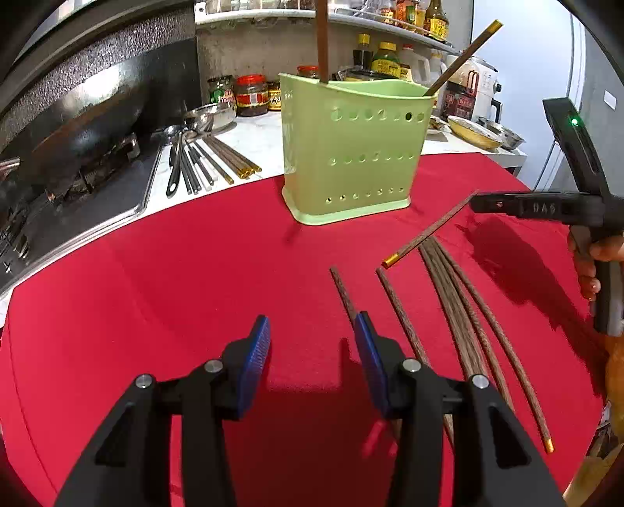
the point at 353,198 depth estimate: 22.0 cm
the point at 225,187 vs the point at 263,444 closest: The point at 263,444
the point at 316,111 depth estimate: 14.7 cm
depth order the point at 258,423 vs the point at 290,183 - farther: The point at 290,183
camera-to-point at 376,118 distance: 16.0 cm
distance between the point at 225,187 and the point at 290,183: 9.9 cm
